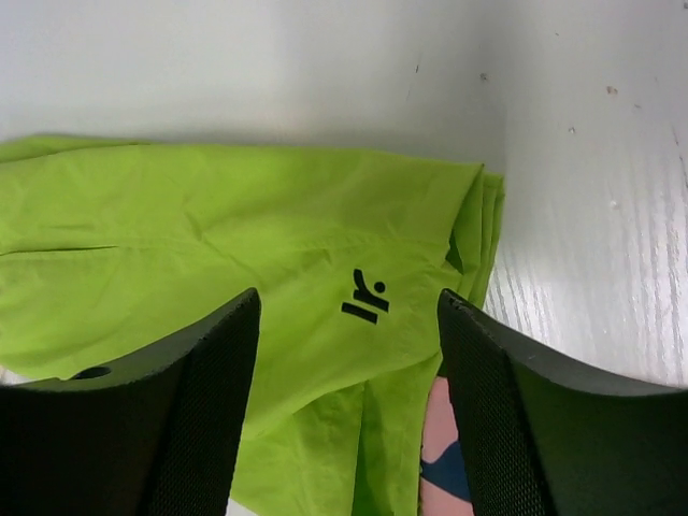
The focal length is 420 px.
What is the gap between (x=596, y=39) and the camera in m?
0.19

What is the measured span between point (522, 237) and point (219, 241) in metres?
0.20

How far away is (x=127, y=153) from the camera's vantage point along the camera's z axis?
334mm

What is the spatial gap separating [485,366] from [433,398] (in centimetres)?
15.1

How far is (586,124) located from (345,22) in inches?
5.64

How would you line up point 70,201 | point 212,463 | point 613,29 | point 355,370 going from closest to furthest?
1. point 212,463
2. point 613,29
3. point 355,370
4. point 70,201

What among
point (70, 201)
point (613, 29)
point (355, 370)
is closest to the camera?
point (613, 29)

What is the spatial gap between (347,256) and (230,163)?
0.343 feet

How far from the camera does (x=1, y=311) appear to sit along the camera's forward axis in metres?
0.40

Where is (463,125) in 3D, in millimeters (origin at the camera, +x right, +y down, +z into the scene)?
(60, -72, 221)

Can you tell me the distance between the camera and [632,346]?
0.680 feet

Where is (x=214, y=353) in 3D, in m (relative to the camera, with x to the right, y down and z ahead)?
(-0.033, 0.022, 0.102)

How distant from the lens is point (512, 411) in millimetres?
86

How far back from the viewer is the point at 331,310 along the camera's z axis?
267 mm

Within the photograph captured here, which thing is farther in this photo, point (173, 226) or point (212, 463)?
point (173, 226)

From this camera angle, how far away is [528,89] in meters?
0.20

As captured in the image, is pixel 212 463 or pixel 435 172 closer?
pixel 212 463

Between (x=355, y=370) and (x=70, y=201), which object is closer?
(x=355, y=370)

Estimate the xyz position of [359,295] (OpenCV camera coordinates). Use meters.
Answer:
(0.006, 0.021, 0.254)

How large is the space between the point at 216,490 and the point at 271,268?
0.19 metres

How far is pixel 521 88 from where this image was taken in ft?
0.68

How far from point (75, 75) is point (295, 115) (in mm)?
240

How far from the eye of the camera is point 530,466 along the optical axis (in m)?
0.08
